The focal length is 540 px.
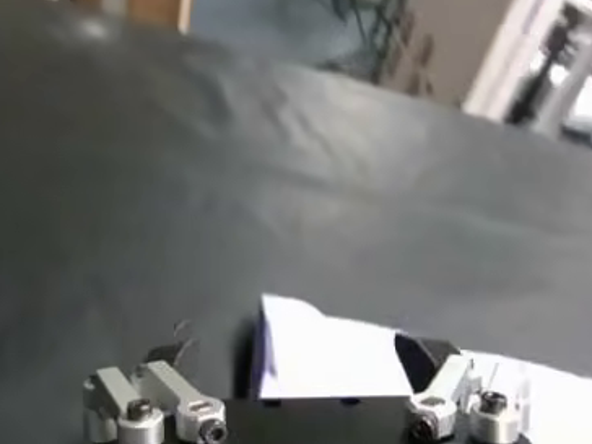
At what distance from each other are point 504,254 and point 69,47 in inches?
15.48

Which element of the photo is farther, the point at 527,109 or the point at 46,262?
the point at 527,109

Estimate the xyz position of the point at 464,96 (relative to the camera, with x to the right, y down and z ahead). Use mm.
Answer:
(416, -310, 1334)

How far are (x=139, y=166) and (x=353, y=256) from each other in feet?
0.511

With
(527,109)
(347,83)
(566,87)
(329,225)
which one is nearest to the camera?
(329,225)

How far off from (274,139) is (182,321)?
204mm

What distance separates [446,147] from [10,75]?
1.227 feet

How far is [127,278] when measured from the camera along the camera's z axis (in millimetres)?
283

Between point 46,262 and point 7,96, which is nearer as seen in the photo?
point 46,262

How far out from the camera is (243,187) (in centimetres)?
37.1

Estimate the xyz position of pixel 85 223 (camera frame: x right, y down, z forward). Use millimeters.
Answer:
(-122, 1, 304)

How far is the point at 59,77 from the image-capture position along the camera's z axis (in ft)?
1.351

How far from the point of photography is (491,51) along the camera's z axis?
1.235 m

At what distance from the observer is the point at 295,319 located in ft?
0.894

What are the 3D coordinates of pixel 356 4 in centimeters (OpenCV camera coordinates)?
(39.1, -141.1, 346.5)

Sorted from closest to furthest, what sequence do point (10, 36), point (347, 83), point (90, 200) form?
point (90, 200)
point (10, 36)
point (347, 83)

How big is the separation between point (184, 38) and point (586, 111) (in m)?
2.725

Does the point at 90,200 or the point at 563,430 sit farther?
the point at 90,200

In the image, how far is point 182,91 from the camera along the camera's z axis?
17.56 inches

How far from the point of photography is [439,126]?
53.0cm

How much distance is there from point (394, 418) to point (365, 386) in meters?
0.093

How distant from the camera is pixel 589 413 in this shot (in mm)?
287

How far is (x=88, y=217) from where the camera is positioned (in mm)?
310
